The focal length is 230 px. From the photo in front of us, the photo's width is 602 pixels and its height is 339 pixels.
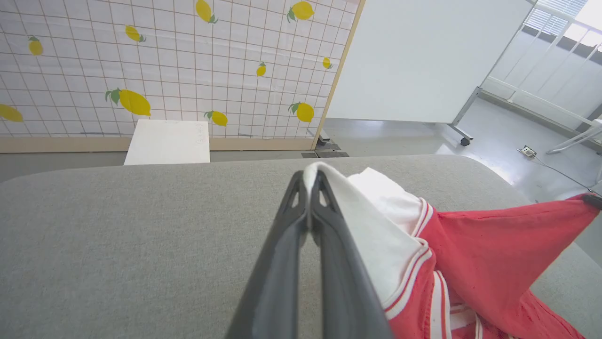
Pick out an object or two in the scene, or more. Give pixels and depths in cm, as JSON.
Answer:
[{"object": "lemon-print grid screen", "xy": [164, 60], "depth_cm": 67.6}, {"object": "white rolling board", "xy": [423, 56], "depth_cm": 117.3}]

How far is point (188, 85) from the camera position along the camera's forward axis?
745 millimetres

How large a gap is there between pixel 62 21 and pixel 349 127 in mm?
1247

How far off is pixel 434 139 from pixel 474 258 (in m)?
1.567

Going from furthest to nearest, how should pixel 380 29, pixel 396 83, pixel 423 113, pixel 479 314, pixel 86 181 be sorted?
pixel 423 113, pixel 396 83, pixel 380 29, pixel 86 181, pixel 479 314

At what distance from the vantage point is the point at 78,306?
8.10 inches

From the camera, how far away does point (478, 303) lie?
0.768 feet

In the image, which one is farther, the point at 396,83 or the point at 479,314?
the point at 396,83

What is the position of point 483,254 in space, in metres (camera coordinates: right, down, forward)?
(0.192, 0.098, 0.231)

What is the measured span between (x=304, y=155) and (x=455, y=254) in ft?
2.839

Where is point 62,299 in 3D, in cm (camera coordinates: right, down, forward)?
(-23.1, 13.5, 20.7)

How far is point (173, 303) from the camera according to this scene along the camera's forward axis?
22.6cm

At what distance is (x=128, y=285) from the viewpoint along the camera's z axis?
22.8cm

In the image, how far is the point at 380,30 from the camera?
3.293 feet

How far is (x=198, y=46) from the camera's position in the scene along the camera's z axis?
67.9 centimetres

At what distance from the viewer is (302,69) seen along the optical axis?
832mm

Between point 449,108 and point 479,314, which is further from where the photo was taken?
point 449,108

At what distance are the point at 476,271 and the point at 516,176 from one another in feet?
6.232
